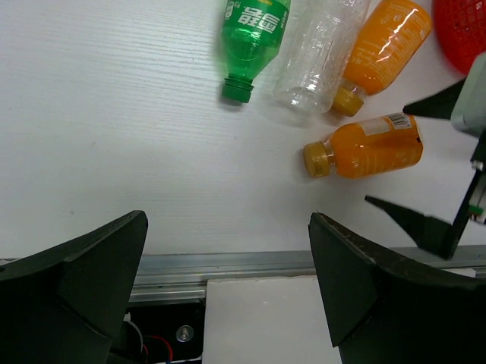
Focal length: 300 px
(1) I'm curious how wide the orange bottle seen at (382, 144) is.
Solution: roughly 2.3 in
